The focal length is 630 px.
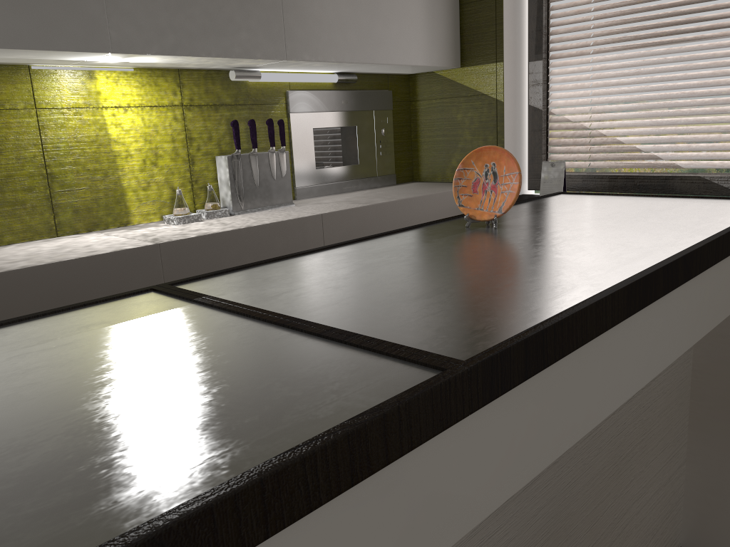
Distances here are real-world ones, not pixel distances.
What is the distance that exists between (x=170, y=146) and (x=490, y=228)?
1.37m

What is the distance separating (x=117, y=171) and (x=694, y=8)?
2.27 metres

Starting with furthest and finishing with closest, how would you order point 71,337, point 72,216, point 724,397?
point 72,216, point 724,397, point 71,337

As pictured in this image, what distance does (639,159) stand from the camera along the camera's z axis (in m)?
2.71

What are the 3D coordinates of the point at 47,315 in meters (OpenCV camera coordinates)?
(-0.49, 0.06, 0.97)

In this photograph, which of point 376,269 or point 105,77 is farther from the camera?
point 105,77

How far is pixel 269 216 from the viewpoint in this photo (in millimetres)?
2297

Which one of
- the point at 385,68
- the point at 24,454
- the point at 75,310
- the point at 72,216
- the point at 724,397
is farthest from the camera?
the point at 385,68

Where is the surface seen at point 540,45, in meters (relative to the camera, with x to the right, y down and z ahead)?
(0.80, -1.04, 2.88)

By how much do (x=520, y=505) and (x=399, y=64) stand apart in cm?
199

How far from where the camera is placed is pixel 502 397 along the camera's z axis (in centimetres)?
72

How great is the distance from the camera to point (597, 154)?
9.36ft

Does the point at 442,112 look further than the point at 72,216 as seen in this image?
Yes

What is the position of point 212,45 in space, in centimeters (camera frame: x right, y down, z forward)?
(-50, -74, 205)

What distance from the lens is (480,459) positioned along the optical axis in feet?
2.30

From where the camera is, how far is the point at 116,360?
752 mm

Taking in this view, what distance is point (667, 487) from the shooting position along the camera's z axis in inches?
73.9

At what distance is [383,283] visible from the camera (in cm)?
105

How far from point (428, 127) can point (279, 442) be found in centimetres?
286

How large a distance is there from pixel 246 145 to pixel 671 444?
6.13 feet

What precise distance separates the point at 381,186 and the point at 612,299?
2332mm

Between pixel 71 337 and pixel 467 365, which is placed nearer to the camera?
pixel 467 365

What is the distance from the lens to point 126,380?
0.69 metres
